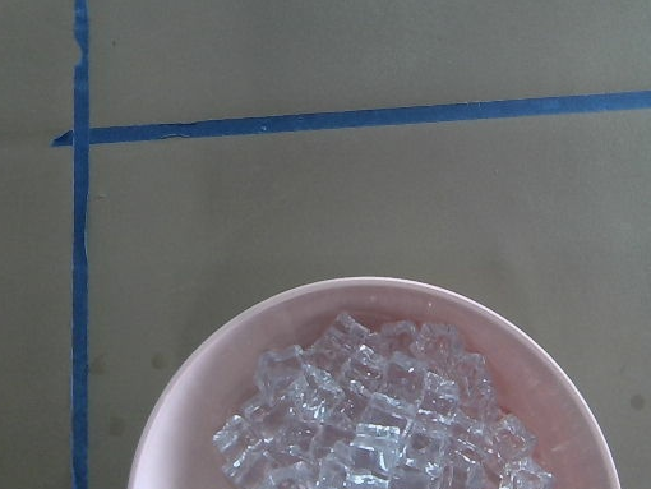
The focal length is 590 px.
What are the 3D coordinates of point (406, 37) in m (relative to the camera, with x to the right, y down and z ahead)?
(0.049, -0.125, 0.349)

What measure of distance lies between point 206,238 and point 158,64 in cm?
11.3

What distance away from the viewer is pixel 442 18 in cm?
34.7

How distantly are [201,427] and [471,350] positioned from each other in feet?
0.457

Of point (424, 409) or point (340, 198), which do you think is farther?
point (340, 198)

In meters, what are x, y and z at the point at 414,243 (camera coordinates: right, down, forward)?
(0.052, -0.001, 0.344)

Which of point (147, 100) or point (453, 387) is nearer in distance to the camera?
point (453, 387)

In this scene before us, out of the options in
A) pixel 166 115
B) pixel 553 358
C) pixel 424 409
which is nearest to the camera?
pixel 424 409

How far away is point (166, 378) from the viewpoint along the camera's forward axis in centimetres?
35.8

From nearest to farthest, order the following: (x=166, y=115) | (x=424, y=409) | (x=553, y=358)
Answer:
(x=424, y=409)
(x=553, y=358)
(x=166, y=115)

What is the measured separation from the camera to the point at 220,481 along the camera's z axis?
0.314 metres

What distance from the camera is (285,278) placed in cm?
35.2

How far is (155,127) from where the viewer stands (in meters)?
0.366

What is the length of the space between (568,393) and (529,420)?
2.45 inches

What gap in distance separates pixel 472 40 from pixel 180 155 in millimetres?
190

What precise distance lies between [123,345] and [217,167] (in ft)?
0.394

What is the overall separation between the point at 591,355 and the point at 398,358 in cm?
11.6

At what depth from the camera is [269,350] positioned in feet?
1.016

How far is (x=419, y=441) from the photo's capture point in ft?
0.952

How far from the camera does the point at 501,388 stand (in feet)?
0.977

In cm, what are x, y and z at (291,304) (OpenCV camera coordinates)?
(-1.5, 2.7, 26.6)

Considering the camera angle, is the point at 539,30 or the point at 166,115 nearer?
the point at 539,30

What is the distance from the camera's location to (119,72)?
37.0 centimetres
